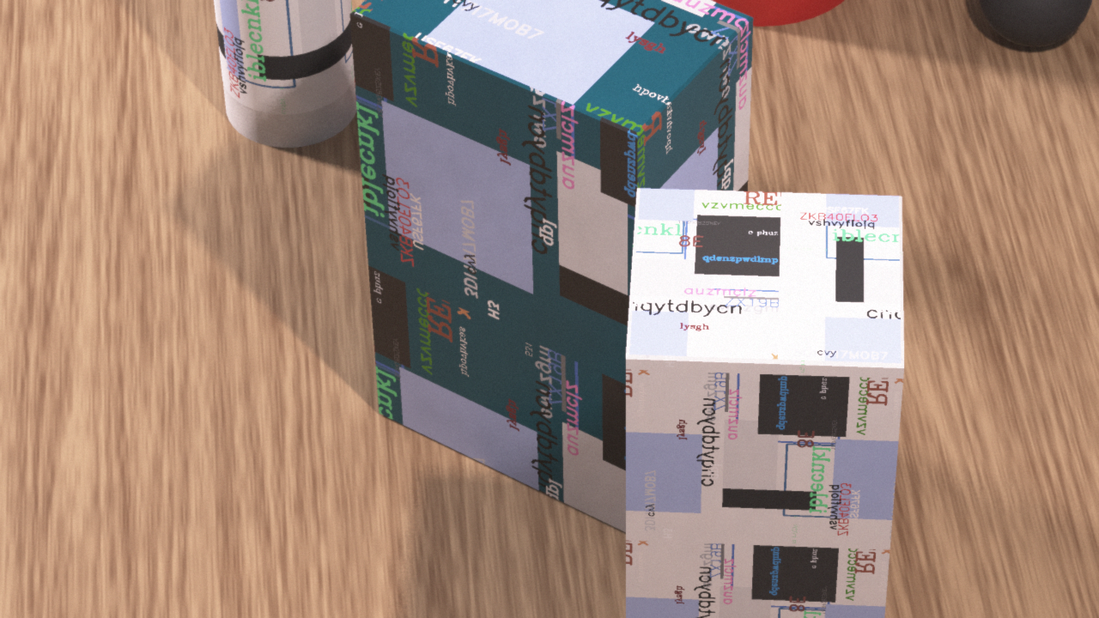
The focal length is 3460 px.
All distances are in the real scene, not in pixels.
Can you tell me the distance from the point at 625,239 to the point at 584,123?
3.9 centimetres

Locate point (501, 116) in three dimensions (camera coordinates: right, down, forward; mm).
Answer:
(-13, -54, 962)

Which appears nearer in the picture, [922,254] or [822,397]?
[822,397]

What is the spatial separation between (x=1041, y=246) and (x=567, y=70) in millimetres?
246

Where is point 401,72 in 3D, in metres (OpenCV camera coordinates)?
(-0.042, -0.067, 0.976)

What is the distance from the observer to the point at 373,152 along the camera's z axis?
1006 millimetres

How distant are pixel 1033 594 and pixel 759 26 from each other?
0.274 meters

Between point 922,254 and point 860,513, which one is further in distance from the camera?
point 922,254

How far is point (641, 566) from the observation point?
34.81 inches

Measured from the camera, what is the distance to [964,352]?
1102 mm

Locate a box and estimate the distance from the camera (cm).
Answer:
(531, 210), 98.0 cm

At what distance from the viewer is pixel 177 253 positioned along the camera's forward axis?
1.141 m

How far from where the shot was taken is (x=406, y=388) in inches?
42.09

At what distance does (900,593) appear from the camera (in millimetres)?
1030

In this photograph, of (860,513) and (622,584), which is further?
(622,584)

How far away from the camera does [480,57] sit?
95.7 cm

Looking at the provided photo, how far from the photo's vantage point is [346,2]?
1.154 metres

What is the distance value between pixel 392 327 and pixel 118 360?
0.343ft
